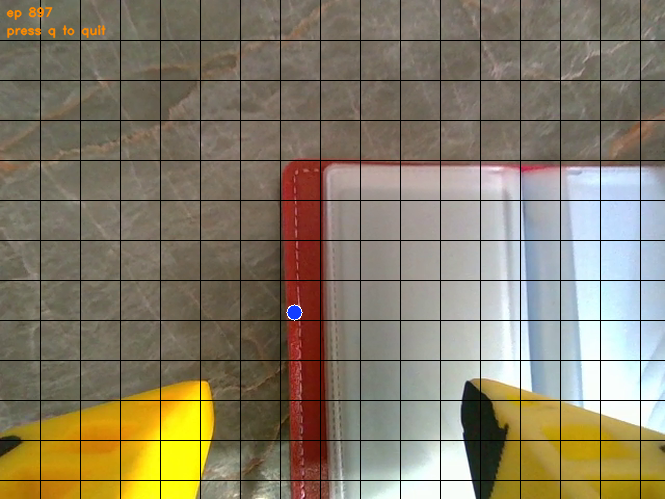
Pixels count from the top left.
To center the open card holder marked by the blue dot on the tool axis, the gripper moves 10 millimeters left and 9 millimeters up.
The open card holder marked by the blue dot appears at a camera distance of 109 millimeters.
